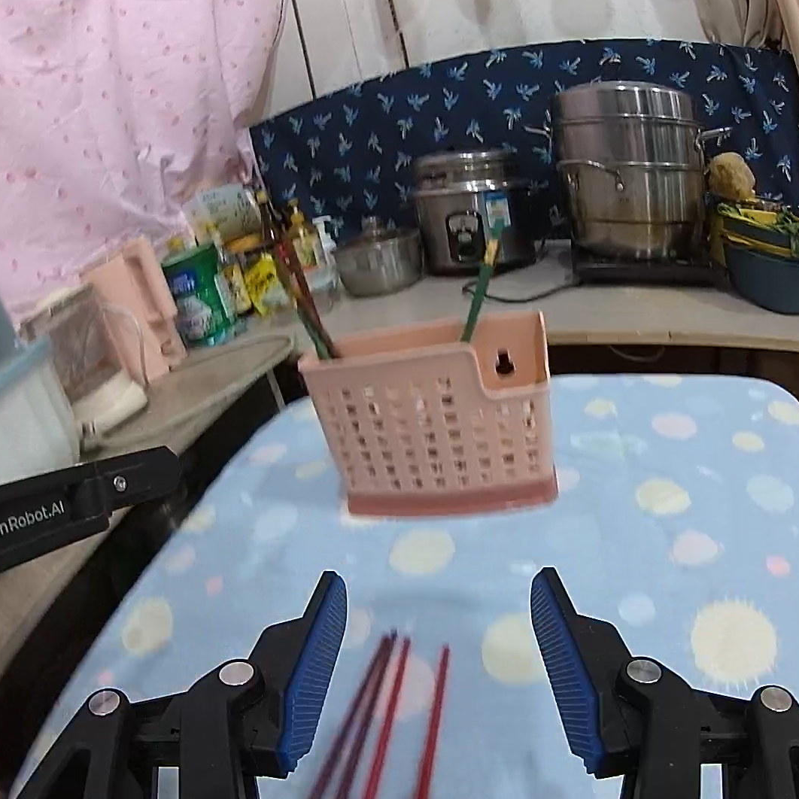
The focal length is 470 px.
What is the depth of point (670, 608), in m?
0.271
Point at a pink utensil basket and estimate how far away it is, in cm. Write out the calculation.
Position in the image: (433, 422)
Edge pixels: (325, 434), (549, 404)
Size in the image = sqrt((549 - 325)**2 + (434 - 404)**2) = 226 px
True size ~ 17.9 cm
Distance from the camera = focal length * true size / size in the image = 470 * 17.9 / 226 = 37.2 cm
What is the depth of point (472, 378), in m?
0.320
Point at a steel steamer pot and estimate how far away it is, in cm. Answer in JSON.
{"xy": [625, 140], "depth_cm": 56.3}
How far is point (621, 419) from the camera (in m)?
0.457
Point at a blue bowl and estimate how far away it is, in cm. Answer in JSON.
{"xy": [788, 287], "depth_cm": 52.7}
